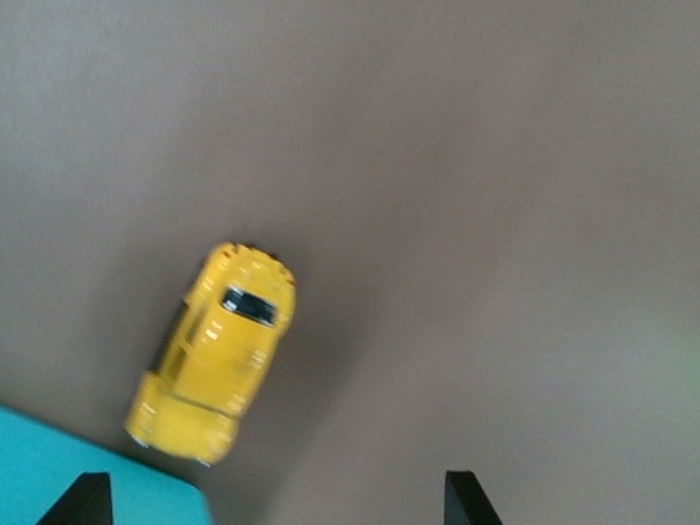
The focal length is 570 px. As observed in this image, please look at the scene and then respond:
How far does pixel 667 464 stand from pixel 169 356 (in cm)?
32.7

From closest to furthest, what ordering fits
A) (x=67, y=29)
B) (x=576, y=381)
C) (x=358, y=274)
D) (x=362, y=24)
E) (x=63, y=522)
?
(x=63, y=522), (x=67, y=29), (x=362, y=24), (x=358, y=274), (x=576, y=381)

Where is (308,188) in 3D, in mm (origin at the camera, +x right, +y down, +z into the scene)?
(-19, -34, 261)

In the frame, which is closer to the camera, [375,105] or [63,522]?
[63,522]

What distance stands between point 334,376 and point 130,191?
0.134m

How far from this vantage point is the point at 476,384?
0.315m

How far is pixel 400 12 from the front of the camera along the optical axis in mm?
255

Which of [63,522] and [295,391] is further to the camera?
[295,391]

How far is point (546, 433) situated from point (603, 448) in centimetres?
4.6

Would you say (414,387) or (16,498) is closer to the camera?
(16,498)

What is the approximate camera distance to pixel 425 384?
30.5cm

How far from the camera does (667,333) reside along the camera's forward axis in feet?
1.145

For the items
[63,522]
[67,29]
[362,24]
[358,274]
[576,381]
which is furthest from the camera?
[576,381]

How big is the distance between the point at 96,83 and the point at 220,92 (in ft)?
0.164

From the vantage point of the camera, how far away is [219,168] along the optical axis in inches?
9.70

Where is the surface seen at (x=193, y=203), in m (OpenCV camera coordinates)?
(-0.069, -0.026, 0.247)

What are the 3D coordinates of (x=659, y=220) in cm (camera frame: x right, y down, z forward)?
(17.4, -2.3, 32.7)

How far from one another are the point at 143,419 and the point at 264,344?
6.3 cm

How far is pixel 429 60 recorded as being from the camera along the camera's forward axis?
26.4cm

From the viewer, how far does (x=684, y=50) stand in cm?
30.6

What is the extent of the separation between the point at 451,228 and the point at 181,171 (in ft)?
0.440

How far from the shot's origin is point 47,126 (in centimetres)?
22.1

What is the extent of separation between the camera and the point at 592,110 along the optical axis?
0.297m
